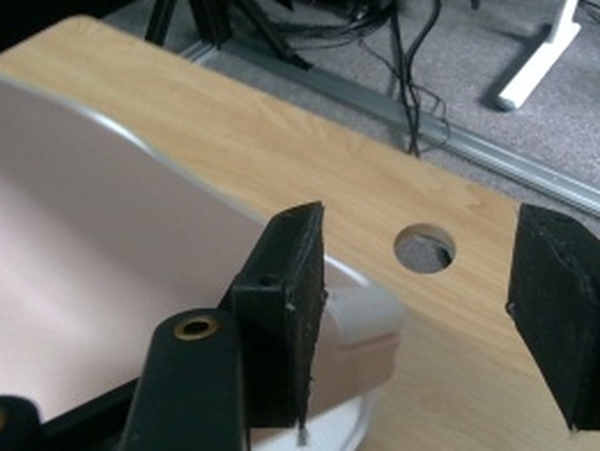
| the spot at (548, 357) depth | 8 centimetres |
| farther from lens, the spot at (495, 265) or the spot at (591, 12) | the spot at (591, 12) |
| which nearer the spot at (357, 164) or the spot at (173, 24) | the spot at (357, 164) |
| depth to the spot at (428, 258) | 40 centimetres |
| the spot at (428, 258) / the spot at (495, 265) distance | 5 centimetres |
